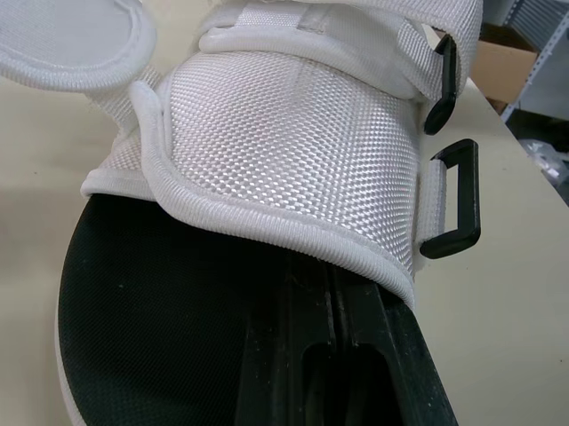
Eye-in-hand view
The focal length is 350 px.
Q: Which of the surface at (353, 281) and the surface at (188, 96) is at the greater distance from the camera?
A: surface at (188, 96)
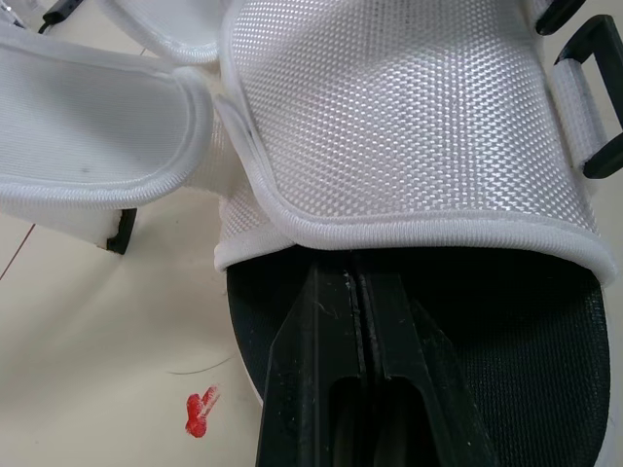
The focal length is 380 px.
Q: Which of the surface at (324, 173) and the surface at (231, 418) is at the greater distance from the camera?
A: surface at (231, 418)
